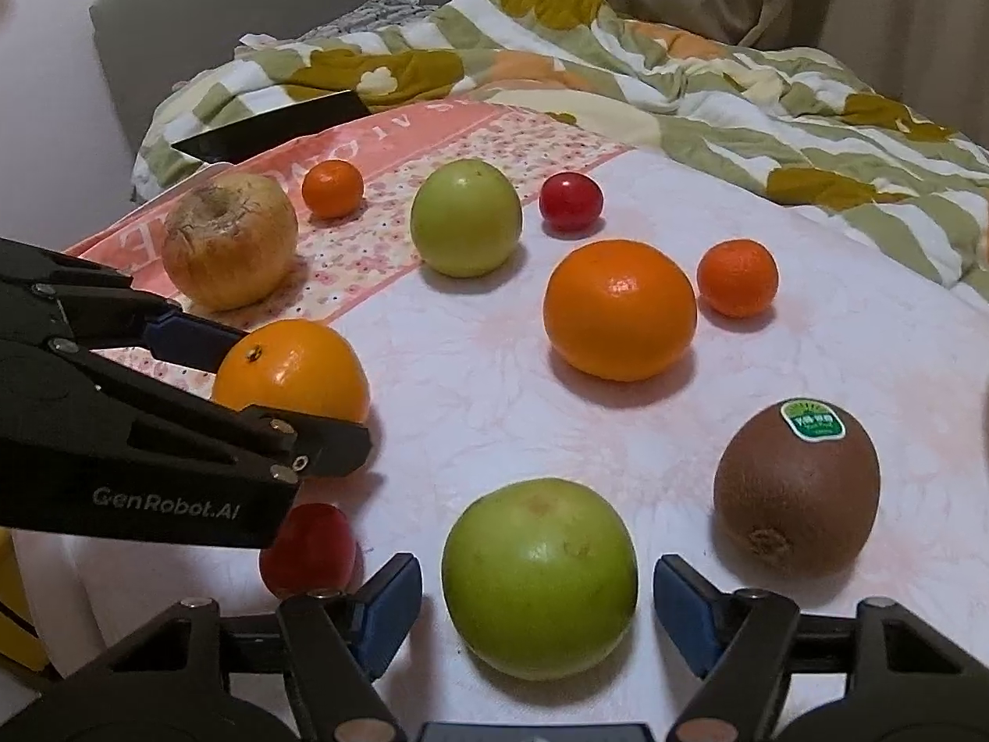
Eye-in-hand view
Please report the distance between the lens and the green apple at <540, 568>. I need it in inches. About 5.2 inches.
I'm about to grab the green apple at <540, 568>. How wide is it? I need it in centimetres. About 4.8 centimetres.
